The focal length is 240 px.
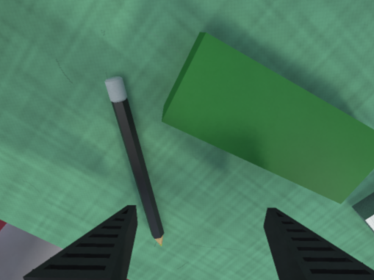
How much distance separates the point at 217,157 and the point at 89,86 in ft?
0.27

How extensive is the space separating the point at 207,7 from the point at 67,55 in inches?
2.85

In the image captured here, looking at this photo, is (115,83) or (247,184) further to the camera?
(247,184)

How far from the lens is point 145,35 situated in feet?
0.39

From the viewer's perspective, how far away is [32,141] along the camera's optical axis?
139mm

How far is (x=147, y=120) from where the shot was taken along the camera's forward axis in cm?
13.7

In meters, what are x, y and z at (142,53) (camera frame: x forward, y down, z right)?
(0.123, -0.044, -0.022)

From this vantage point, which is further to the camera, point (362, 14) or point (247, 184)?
point (247, 184)

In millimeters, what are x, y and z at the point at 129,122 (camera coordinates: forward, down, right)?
(129, -9, -31)

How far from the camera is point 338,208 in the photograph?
0.559 ft

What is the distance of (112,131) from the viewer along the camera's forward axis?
0.14 m

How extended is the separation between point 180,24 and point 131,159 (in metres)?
0.08

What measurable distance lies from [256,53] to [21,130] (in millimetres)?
134

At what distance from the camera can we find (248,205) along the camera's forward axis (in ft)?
0.54

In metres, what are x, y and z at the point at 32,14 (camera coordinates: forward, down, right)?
(0.113, -0.058, -0.072)

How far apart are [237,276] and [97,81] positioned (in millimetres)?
178

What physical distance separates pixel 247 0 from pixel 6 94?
13.1cm

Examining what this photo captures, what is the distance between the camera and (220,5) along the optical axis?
4.55 inches

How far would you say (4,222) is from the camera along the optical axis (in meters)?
1.30

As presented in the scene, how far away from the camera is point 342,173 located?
0.414ft
